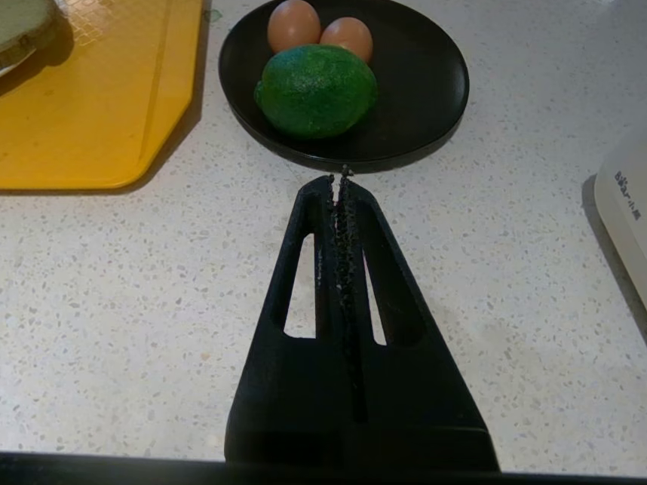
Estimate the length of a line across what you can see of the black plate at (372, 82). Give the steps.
Real size ≈ 19.9 cm
Edge pixels: (219, 69), (468, 91)
Size in the image = √((468 − 219)² + (91 − 69)²) = 250 px
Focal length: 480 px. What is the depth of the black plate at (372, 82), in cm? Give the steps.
Depth = focal length × real size / size in the image = 480 × 19.9 / 250 = 38.2 cm
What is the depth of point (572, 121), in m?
0.398
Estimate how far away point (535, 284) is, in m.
0.319
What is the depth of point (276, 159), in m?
0.360
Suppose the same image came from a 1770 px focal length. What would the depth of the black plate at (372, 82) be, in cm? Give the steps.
Depth = focal length × real size / size in the image = 1770 × 19.9 / 250 = 140.9 cm
